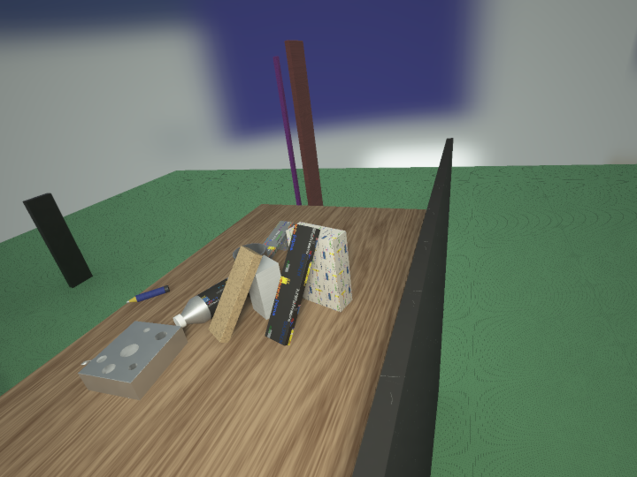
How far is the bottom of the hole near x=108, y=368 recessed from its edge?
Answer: 1.1 cm
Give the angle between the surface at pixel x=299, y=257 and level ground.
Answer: 53°
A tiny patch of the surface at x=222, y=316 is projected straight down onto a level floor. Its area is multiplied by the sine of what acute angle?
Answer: 38°
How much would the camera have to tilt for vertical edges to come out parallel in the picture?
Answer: 27°
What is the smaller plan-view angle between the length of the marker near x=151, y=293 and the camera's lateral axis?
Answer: 26°
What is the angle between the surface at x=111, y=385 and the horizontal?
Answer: 90°
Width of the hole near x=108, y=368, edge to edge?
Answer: 2.2 cm
